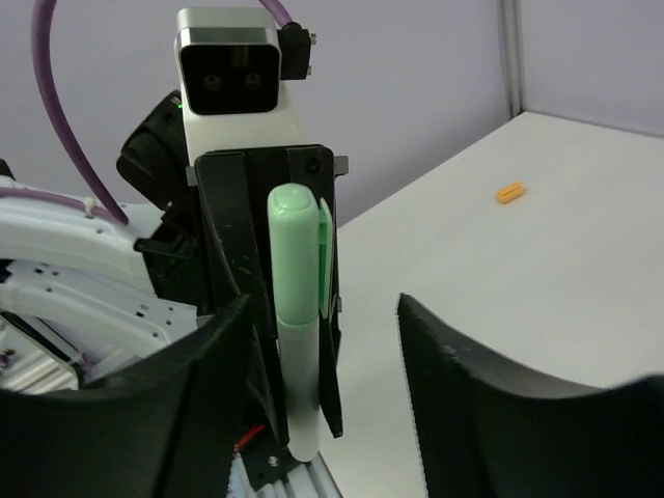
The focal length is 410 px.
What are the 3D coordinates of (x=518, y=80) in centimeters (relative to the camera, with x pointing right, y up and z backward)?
(39.9, 36.0, -85.3)

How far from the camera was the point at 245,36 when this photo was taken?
0.16 meters

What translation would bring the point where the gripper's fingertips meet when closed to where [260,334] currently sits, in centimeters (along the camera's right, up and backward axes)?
(-2.5, -1.2, -0.7)

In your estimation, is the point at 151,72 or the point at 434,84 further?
the point at 434,84

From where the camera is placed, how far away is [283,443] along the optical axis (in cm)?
14.3

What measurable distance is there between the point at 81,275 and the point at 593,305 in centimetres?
56.1

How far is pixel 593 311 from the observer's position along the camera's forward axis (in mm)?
465

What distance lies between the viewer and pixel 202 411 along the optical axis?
89 mm

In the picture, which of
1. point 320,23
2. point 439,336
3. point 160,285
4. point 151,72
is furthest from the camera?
point 320,23

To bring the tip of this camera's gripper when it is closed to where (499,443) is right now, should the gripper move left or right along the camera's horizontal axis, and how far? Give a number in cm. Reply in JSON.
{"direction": "right", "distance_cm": 2.8}

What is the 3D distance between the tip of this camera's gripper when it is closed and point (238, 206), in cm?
6.0

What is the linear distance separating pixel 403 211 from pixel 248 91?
584 millimetres

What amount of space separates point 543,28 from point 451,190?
13.92 inches

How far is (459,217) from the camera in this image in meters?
0.68

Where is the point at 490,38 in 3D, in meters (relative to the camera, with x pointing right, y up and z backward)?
(0.322, 0.425, -0.808)

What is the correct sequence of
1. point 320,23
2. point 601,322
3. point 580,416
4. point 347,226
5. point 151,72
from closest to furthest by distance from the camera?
1. point 580,416
2. point 601,322
3. point 151,72
4. point 320,23
5. point 347,226

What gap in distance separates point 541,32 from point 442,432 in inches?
34.84

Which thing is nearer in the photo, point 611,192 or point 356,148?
point 611,192

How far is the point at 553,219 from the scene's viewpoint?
0.60 metres

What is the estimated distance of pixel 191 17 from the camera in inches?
6.39

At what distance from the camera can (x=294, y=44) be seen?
179mm

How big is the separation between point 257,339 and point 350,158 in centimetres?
67.3

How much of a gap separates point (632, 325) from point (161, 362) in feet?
1.67

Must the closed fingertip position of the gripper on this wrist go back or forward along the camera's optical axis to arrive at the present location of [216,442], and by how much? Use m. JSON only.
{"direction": "back", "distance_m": 0.050}

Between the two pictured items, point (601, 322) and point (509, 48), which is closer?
point (601, 322)

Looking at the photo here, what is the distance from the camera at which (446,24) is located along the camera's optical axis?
2.467 feet

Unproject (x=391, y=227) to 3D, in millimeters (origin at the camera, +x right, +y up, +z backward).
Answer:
(109, 39, -719)
